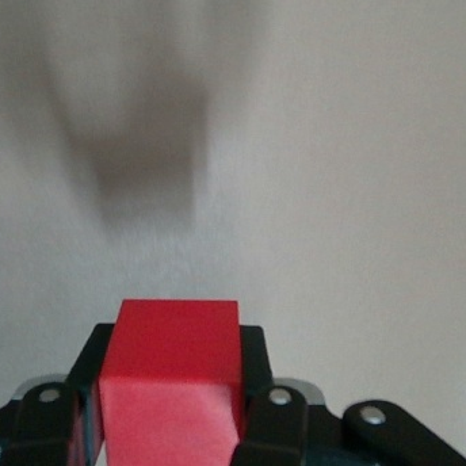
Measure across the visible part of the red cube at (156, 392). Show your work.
Actual span ≈ 3.3 cm
Endpoints: (99, 392), (241, 392)
Apparent span = 241 - 99 = 142 px
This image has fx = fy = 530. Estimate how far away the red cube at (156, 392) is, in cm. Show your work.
Distance = focal length * actual span / apparent span = 530 * 3.3 / 142 = 12.3 cm
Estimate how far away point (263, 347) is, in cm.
14.3
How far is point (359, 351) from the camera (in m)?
0.25
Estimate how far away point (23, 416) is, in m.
0.11
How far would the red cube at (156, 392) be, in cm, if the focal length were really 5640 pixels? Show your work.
Distance = focal length * actual span / apparent span = 5640 * 3.3 / 142 = 131.1 cm
